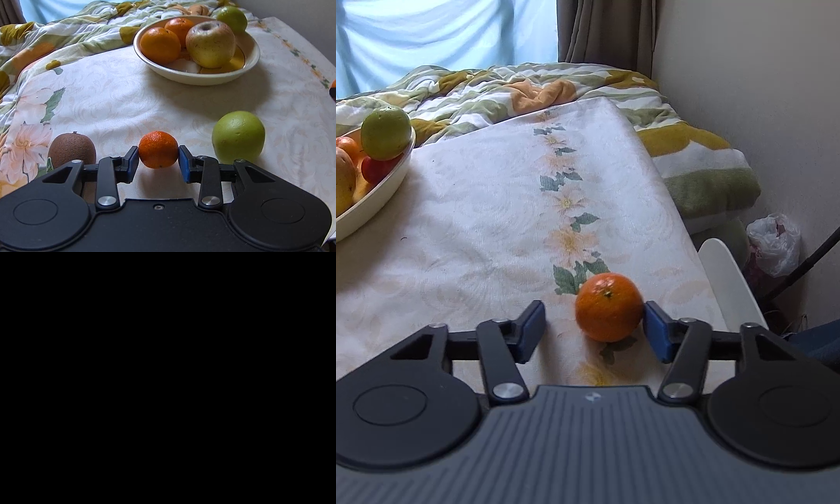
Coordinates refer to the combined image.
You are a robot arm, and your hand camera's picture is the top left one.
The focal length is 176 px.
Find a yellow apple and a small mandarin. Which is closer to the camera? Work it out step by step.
Yellow apple: pixel (211, 43), depth ≈ 20.0 cm
Small mandarin: pixel (157, 150), depth ≈ 12.6 cm
Comparison: 12.6 < 20.0
Closer to the camera: small mandarin
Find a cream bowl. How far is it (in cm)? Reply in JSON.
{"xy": [206, 78], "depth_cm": 19.2}
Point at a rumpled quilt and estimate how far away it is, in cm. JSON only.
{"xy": [41, 39], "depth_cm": 63.2}
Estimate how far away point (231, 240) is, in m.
0.040
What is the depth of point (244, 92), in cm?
21.5
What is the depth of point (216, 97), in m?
0.213
